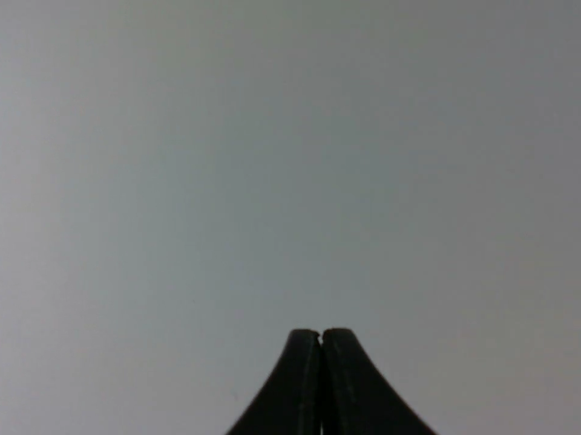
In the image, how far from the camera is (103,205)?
1.231 ft

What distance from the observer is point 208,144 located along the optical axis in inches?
14.60

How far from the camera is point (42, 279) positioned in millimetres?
379

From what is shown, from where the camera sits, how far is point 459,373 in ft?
1.203

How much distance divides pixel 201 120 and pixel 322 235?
0.367 feet

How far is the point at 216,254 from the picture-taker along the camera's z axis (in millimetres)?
372

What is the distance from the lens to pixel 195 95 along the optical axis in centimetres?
37.1

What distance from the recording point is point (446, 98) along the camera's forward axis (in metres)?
0.364

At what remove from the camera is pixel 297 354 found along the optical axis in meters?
0.101

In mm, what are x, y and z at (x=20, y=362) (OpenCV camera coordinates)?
(-185, 99, 381)

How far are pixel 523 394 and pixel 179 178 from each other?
0.898 feet

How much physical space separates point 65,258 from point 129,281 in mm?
46

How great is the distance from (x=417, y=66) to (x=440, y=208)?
0.314 ft

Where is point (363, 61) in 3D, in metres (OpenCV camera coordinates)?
(0.048, -0.104, 0.366)

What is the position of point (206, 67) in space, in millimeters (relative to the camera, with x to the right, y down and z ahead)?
(-56, -100, 370)

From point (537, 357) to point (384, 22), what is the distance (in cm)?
24.7

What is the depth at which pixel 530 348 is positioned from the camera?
0.365 m

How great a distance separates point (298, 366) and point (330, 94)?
0.293 metres
